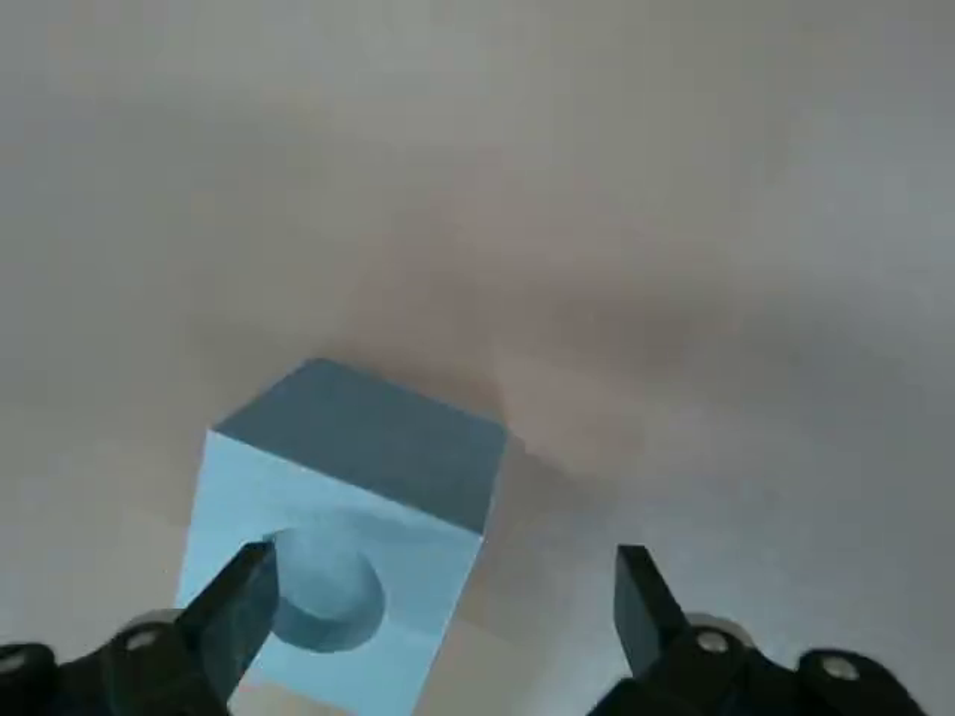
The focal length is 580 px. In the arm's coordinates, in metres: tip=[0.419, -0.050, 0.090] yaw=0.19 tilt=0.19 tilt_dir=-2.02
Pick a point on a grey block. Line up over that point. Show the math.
Grey block: pixel (366, 476)
Going straight down, the gripper lands at: (467, 495)
Gap right in the image ≈ -0.031 m
Gap up in the image ≈ 0.008 m
Image right, in the arm's axes = (cos(yaw), sin(yaw)) = (cos(0.19), sin(0.19)) = (0.982, 0.189)
Image up, in the arm's axes = (-sin(yaw), cos(yaw)) = (-0.189, 0.982)
Move = gap right · image right + gap up · image up = -0.031 · (0.982, 0.189) + 0.008 · (-0.189, 0.982) = (-0.032, 0.002) m
Goal = tip + move = (0.419, -0.050) + (-0.032, 0.002) = (0.387, -0.048) m
Distance to move = √((-0.032)² + 0.002²) = 0.032 m
Already lined up (within 0.02 m)? 0.032 ≥ 0.02, so no
